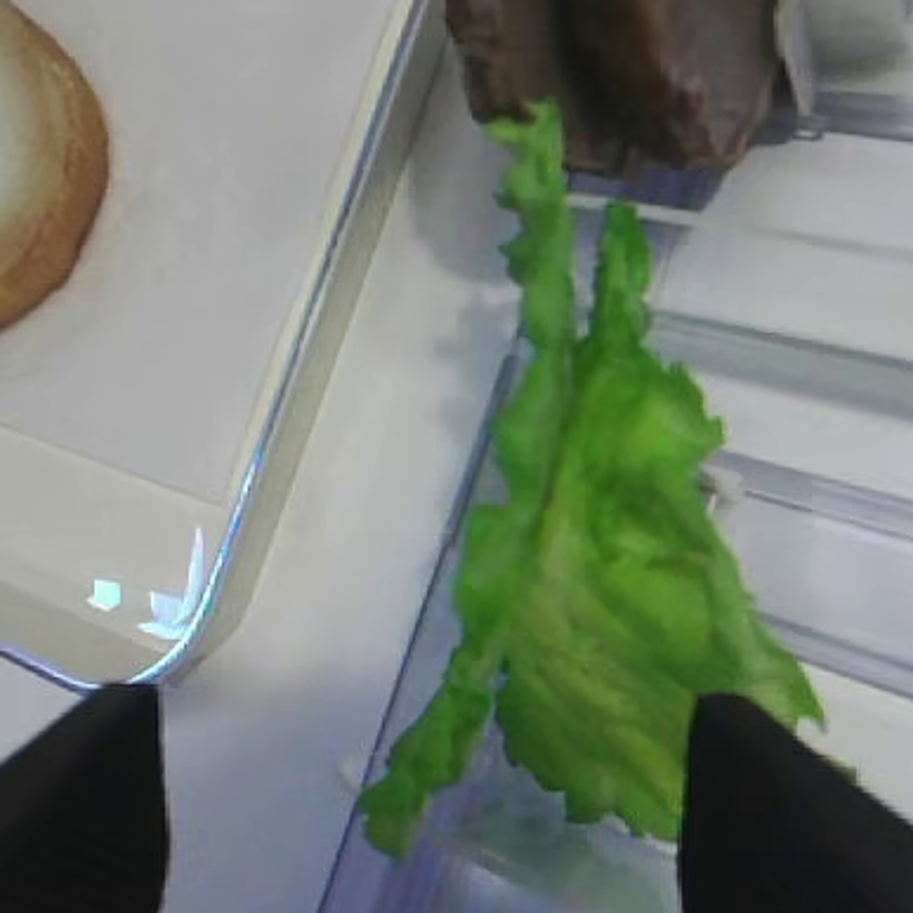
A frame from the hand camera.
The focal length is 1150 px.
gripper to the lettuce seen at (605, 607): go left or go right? right
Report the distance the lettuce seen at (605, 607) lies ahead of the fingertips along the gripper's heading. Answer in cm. 4.3
